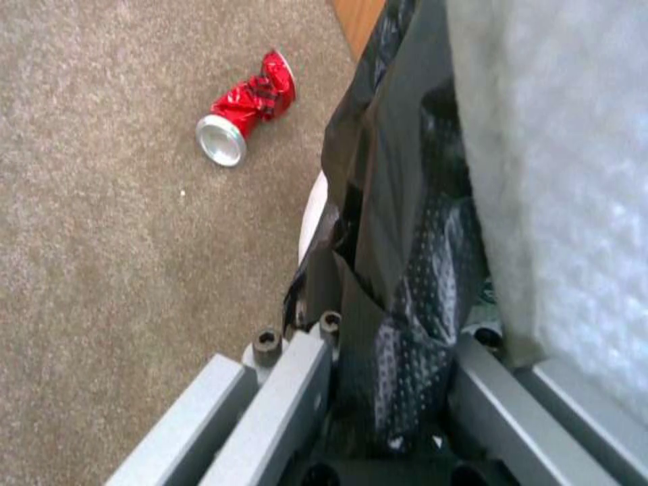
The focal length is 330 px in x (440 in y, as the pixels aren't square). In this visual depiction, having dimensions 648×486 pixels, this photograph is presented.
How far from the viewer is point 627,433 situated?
6.5cm

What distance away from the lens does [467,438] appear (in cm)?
7.9

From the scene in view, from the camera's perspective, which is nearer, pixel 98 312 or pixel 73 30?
pixel 98 312

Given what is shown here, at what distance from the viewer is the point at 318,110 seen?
44.3cm

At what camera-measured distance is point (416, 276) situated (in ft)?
0.228

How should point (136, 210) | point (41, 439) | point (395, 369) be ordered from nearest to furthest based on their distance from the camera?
point (395, 369)
point (41, 439)
point (136, 210)

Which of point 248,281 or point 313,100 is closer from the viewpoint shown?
point 248,281

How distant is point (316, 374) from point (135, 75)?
0.393m

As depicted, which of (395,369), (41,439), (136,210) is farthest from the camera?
(136,210)

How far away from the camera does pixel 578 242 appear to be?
6.8cm

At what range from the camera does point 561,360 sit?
7.9 centimetres

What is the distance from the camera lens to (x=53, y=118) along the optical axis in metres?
0.329

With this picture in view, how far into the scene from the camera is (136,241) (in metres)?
0.328

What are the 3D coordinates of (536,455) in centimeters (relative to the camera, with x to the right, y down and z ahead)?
(4.0, 3.0, 6.1)

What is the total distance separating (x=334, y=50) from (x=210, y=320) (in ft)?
1.089

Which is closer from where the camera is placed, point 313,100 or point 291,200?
point 291,200

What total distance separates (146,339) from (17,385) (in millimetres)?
98

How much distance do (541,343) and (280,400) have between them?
0.064 m

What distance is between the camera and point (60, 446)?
0.271m

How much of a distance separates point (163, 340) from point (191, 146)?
0.533 feet

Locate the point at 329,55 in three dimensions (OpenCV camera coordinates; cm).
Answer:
(0.9, -20.0, 47.2)

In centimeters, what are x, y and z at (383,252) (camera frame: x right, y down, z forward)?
(1.4, 0.2, 7.7)

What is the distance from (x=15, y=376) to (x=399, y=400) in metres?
0.345
